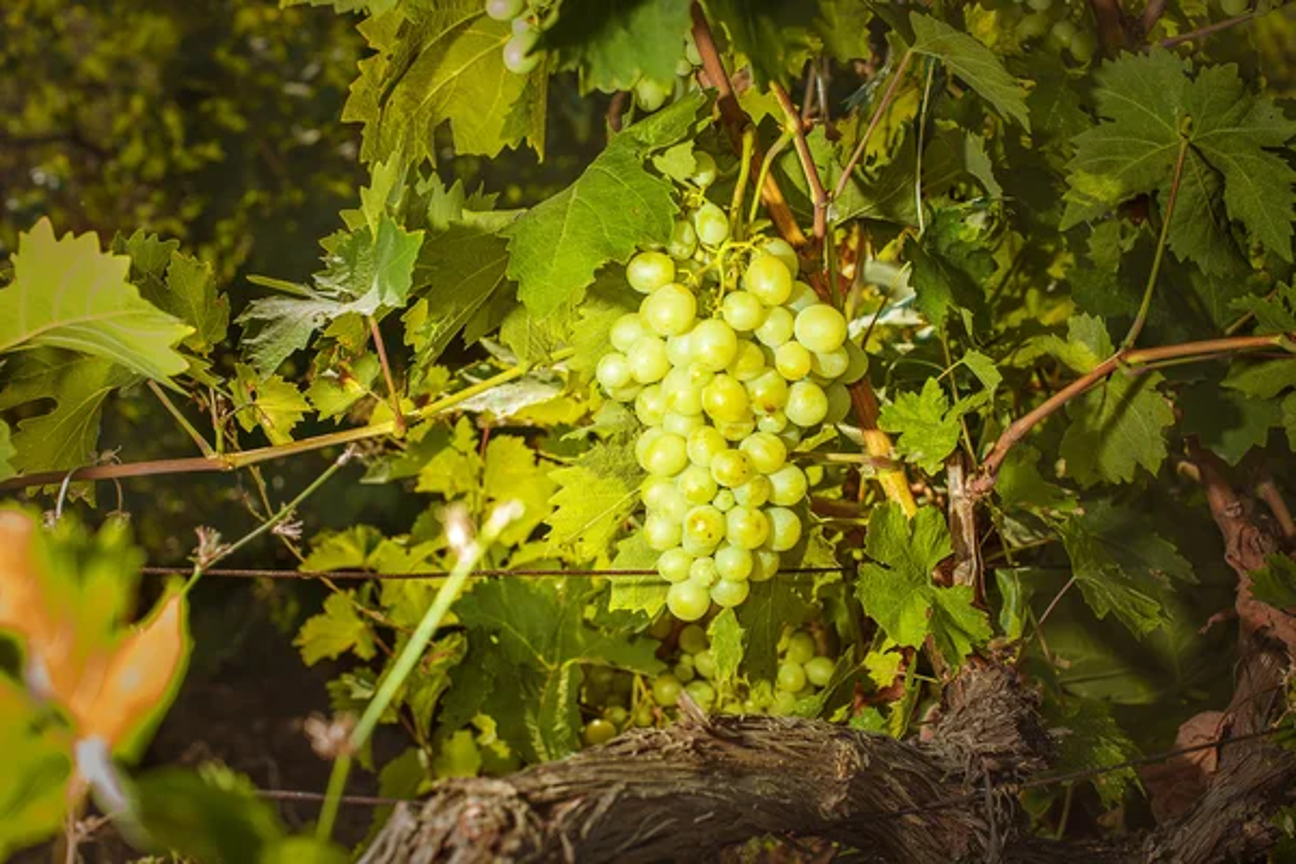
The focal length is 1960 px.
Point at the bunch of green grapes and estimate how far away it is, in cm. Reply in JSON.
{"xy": [726, 407], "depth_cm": 79.1}
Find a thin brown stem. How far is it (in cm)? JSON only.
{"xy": [1096, 381], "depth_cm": 92.0}
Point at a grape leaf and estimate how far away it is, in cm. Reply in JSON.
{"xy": [588, 230], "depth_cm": 79.8}
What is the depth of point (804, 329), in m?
0.801
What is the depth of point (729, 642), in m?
0.885
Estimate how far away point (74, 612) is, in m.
0.525
